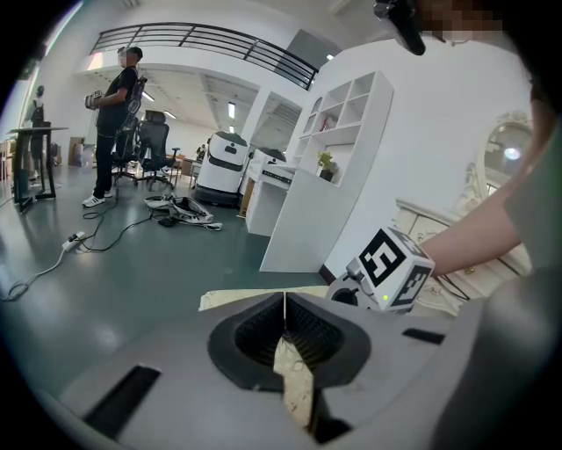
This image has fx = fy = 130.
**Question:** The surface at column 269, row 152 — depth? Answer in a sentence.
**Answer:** I'd estimate 1.872m.

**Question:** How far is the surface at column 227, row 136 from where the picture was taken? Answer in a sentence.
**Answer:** I'd say 1.571m.

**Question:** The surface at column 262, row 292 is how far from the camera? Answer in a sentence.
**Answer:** That's 0.264m.

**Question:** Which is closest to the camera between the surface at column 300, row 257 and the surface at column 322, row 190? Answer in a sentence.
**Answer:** The surface at column 322, row 190 is in front.

